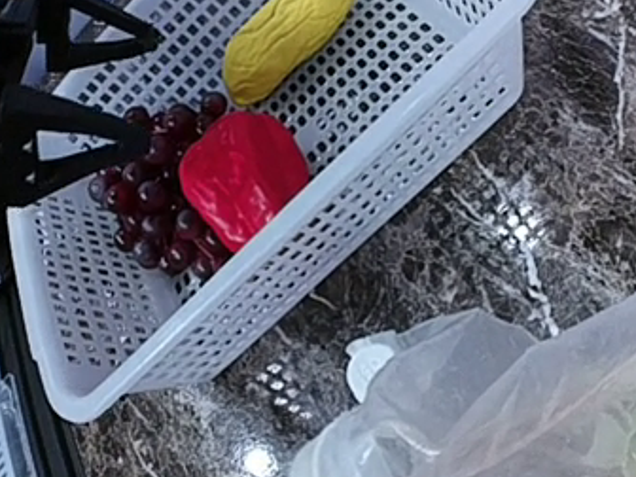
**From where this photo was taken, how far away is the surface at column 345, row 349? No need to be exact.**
364 mm

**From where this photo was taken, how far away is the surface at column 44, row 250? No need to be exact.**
415 mm

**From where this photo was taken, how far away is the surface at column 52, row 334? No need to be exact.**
362 mm

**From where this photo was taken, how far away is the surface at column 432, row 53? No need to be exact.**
397 mm

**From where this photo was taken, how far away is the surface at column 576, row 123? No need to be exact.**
331 mm

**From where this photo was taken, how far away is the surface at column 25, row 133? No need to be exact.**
279 mm

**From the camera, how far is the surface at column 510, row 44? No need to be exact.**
293 mm

